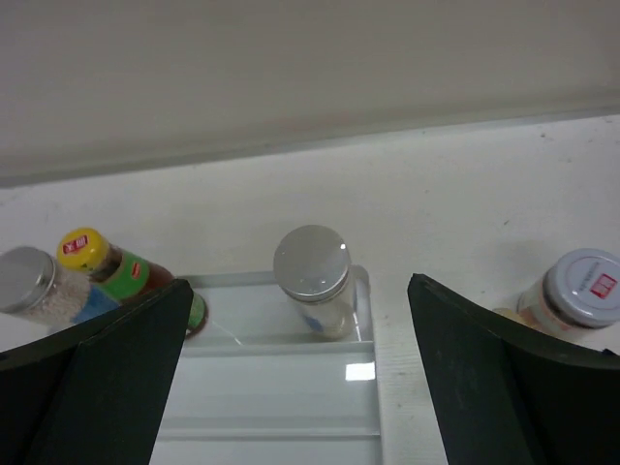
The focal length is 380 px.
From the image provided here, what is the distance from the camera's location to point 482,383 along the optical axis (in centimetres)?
8.5

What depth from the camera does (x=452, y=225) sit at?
17.40 inches

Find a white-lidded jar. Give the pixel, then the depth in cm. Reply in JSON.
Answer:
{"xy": [580, 291], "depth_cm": 29.6}

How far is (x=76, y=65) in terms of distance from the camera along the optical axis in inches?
17.03

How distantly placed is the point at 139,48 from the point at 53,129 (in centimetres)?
21.3

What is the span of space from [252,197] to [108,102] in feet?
0.720

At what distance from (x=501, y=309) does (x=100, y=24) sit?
50.6cm

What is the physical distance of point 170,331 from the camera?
12.7cm

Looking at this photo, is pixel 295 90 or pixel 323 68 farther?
pixel 295 90

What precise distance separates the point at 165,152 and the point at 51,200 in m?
0.181

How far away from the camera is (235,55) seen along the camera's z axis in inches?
16.71

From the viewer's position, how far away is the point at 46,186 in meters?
0.577

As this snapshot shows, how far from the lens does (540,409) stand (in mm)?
63

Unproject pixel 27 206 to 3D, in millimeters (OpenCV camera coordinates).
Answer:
(-426, -44, 564)

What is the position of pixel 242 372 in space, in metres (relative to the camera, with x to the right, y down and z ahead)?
(-0.073, 0.144, 0.402)

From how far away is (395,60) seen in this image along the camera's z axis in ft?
1.420

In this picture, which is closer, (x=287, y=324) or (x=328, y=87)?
(x=287, y=324)

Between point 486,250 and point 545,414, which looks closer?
point 545,414
